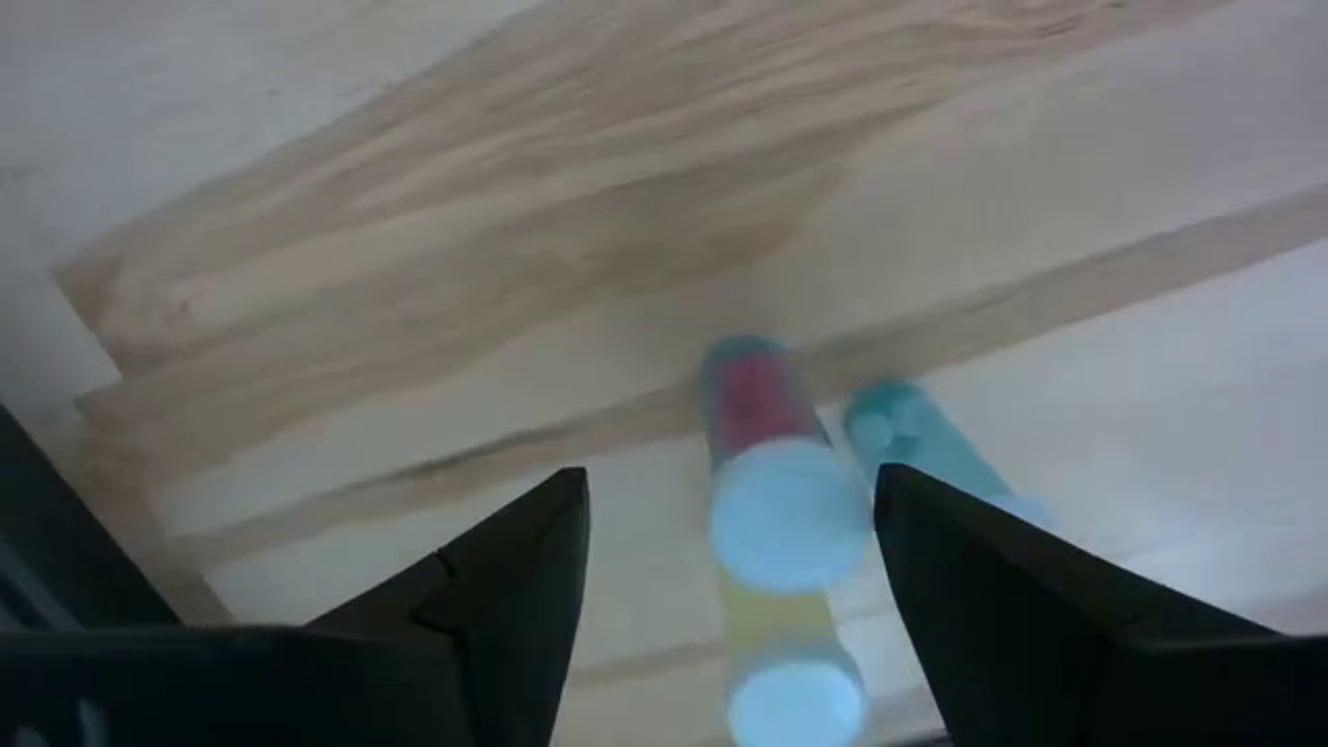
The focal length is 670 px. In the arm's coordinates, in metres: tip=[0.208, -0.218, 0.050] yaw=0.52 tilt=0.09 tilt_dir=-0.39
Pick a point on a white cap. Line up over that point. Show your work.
White cap: at (791, 511)
Going straight down, the gripper lands at: (732, 497)
Gap right in the picture ≈ 0.009 m
Gap up in the picture ≈ -0.001 m
Picture right, in the arm's axes = (cos(yaw), sin(yaw)) = (cos(0.52), sin(0.52)) = (0.868, 0.497)
Picture up, in the arm's axes = (-sin(yaw), cos(yaw)) = (-0.497, 0.868)
Move = gap right × picture right + gap up × picture up = 0.009 × (0.868, 0.497) + (-0.001) × (-0.497, 0.868) = (0.008, 0.004) m
Target = tip + move = (0.208, -0.218) + (0.008, 0.004) = (0.216, -0.214) m
Distance to move = √(0.008² + 0.004²) = 0.009 m
Lined up before moving (within 0.02 m)? 0.009 < 0.02, so yes
